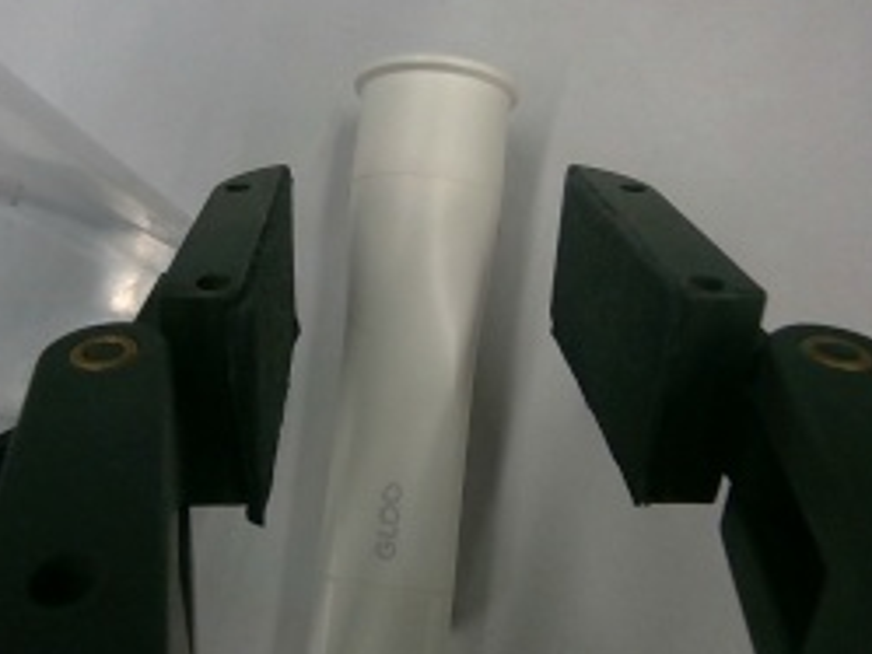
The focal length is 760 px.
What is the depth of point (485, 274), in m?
0.115
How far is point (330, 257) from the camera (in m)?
0.136
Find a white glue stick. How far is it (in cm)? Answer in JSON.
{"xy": [411, 386], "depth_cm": 10.8}
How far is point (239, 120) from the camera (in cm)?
14.3
